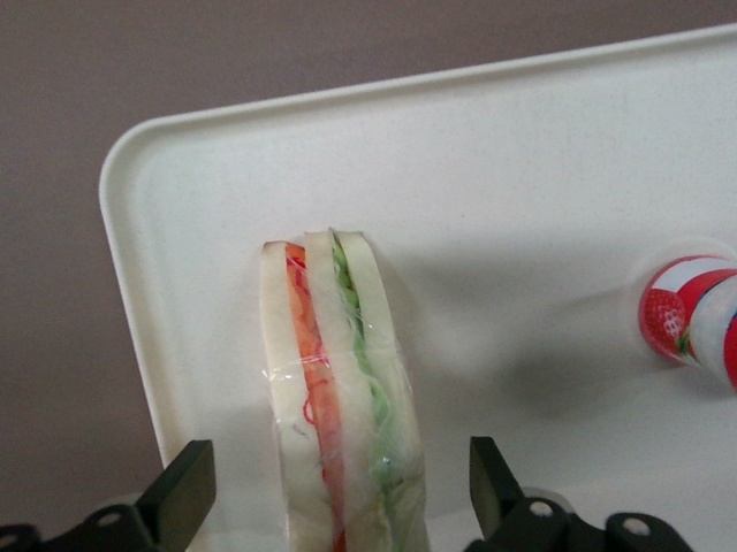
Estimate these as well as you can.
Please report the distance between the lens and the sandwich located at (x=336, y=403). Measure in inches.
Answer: ~5.8 inches
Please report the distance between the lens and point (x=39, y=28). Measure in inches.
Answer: ~7.7 inches
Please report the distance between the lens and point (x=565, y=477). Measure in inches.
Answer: ~8.6 inches
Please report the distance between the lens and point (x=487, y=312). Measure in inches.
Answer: ~8.1 inches
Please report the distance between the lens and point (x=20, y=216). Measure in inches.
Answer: ~8.3 inches
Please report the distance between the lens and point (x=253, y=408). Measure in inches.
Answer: ~8.6 inches
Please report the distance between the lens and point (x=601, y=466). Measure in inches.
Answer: ~8.6 inches
